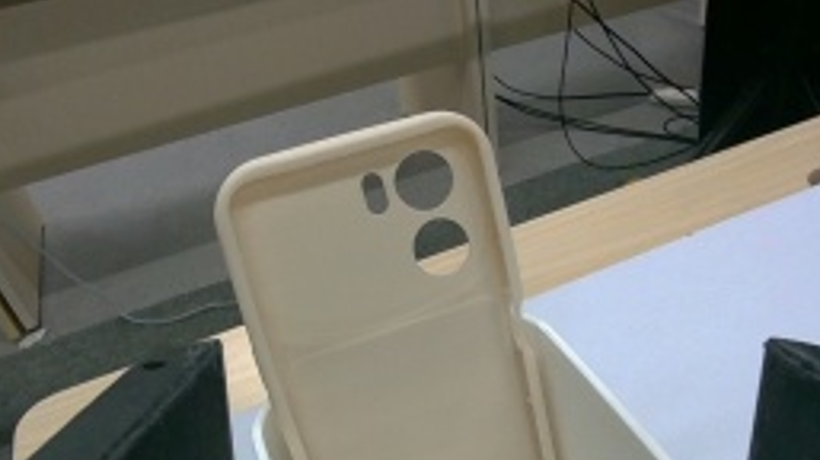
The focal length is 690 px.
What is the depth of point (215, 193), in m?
2.02
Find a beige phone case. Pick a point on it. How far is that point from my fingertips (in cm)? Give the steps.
Where the fingertips would meet: at (498, 370), depth ≈ 11.2 cm
Beige phone case: at (394, 352), depth ≈ 21.7 cm
Forward = object depth − fingertip depth = 21.7 − 11.2 = 10.5 cm
Right of the fingertips ≈ -2.3 cm
Down from the fingertips ≈ 0.1 cm
Total distance = √(forward² + right² + down²) = √(10.5² + (-2.3)² + 0.1²) = 10.7 cm
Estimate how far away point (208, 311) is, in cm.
155.5
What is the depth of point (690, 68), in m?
2.21
